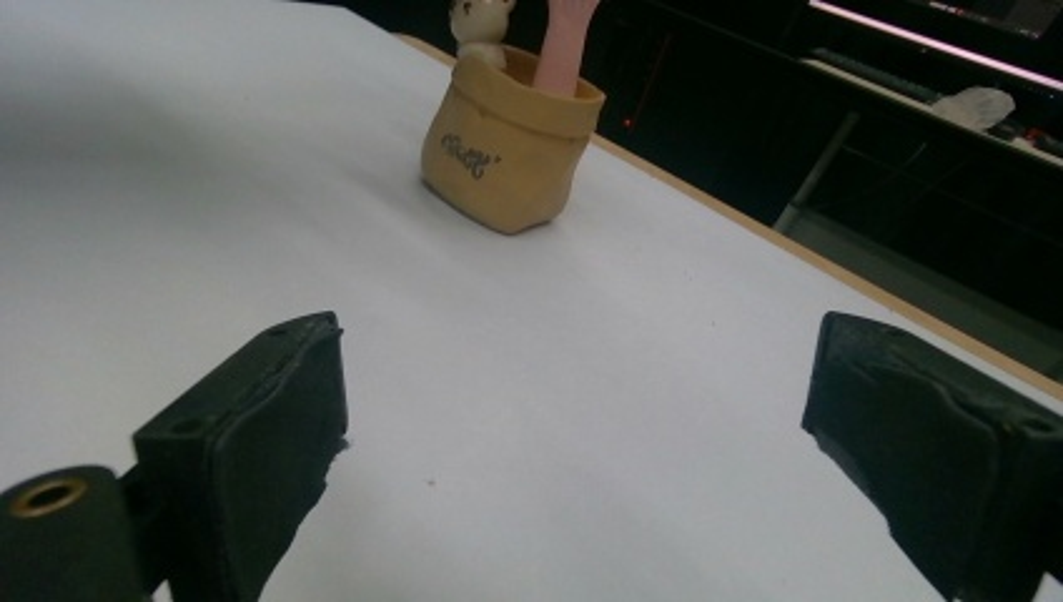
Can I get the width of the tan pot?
3.0 inches
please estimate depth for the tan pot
10.3 inches
